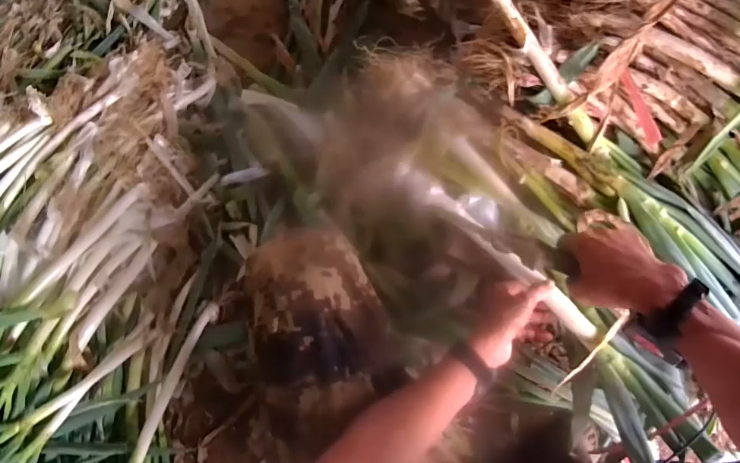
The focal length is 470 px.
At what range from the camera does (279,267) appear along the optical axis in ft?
1.331

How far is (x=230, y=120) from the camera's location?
885 mm

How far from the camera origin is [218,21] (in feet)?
3.371

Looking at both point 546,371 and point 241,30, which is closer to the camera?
point 546,371

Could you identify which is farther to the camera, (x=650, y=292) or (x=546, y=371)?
(x=546, y=371)

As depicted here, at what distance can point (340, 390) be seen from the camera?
41.0 centimetres

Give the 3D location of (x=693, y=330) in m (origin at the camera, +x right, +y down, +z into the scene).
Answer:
(0.272, 0.094, 0.324)

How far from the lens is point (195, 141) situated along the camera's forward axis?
89.7cm

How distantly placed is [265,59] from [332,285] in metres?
0.725

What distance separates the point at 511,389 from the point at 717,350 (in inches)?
20.86

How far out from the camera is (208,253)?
0.830 meters

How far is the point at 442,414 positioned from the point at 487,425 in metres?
0.471

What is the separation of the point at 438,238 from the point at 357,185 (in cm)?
17.4

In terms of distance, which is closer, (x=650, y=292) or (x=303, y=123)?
(x=650, y=292)

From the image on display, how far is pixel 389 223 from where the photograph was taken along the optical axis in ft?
2.735

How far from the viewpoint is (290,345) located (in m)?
0.402

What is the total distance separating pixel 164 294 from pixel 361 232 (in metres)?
0.388

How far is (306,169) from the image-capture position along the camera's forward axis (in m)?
0.876

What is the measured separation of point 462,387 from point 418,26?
0.897m

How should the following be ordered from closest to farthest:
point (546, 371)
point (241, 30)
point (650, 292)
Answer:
point (650, 292) → point (546, 371) → point (241, 30)

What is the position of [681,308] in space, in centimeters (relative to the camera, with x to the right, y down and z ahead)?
(27.0, 7.5, 34.2)

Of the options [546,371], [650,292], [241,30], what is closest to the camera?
[650,292]

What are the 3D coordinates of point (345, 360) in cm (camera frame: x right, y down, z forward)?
(-2.5, 11.7, 41.6)
